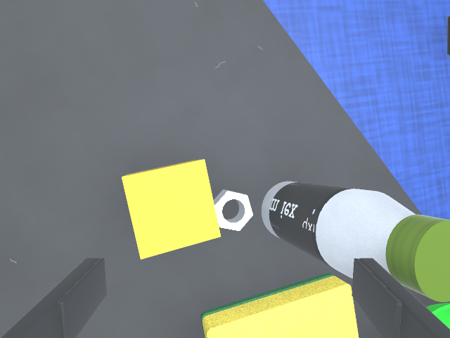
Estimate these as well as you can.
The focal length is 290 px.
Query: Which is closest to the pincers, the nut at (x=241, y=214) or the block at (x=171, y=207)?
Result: block
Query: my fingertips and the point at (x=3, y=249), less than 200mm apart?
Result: Yes.
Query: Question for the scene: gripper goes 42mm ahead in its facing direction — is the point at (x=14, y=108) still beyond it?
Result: Yes.
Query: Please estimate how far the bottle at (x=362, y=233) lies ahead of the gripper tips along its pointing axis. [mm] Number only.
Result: 10
